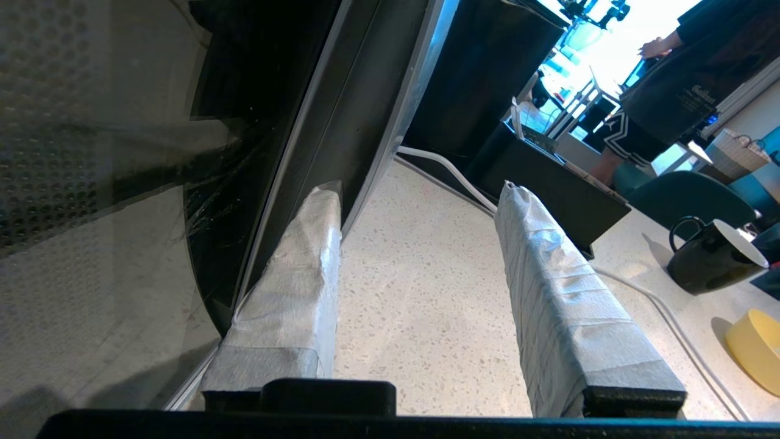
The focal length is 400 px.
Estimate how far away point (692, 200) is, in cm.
140.0
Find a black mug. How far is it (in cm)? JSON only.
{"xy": [712, 256], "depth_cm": 56.1}
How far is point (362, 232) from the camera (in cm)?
36.8
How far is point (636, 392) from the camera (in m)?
0.069
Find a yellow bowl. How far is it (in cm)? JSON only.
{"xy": [756, 347], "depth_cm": 50.0}
